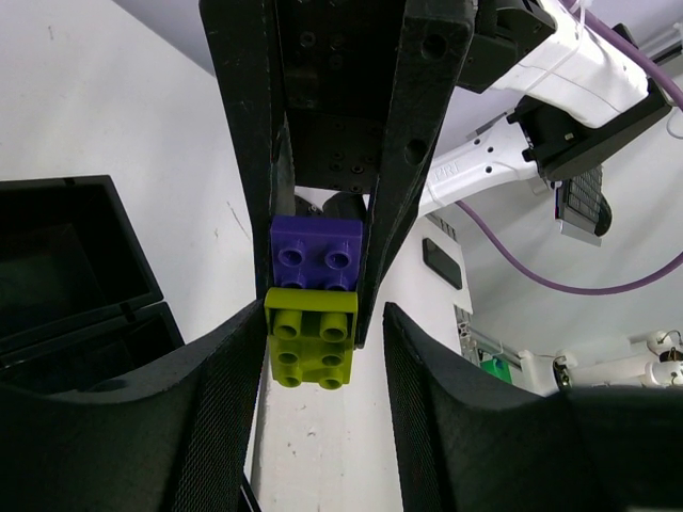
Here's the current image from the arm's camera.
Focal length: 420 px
> What's the depth to the yellow-green brick at x=310, y=338 (cm)? Return JSON.
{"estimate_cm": 14.4}
> Any idea how far the yellow-green brick at x=310, y=338 is from the spot at x=124, y=121 (cm)? Return JSON.
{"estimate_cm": 46.0}
> Which is the far one, the spot at x=652, y=154 or the spot at x=323, y=85? Return JSON.
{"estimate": "spot at x=652, y=154"}
> please estimate depth for the spot at x=197, y=277
(Unit: cm) Return JSON.
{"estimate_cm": 47.8}
> From this vantage point, how far off is the spot at x=124, y=121 (cm)? Return JSON.
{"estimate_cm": 48.6}
